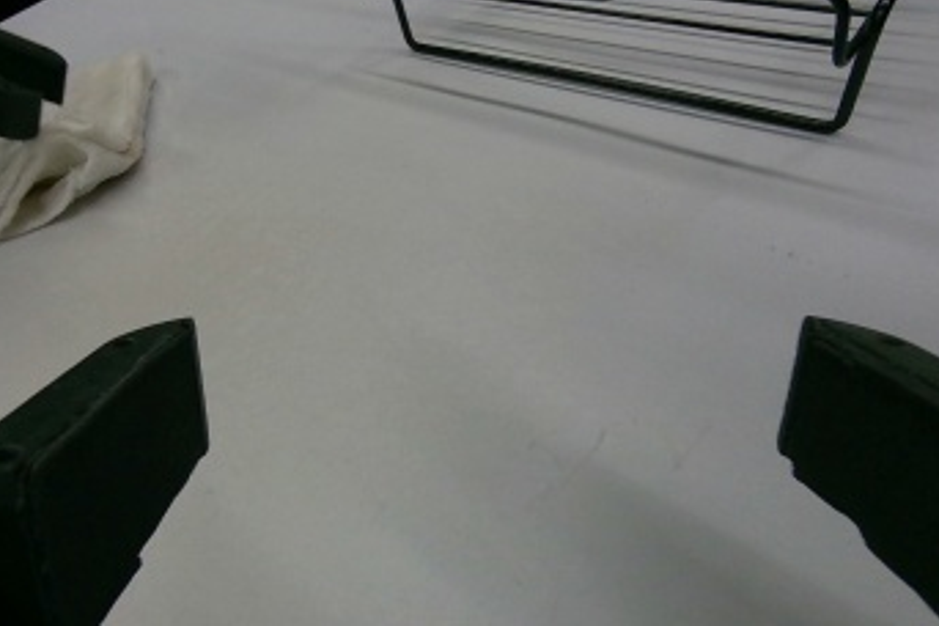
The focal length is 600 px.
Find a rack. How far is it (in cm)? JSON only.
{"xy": [745, 42], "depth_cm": 24.6}
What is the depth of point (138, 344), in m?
0.08
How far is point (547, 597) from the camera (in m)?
0.13
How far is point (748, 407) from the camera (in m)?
0.15
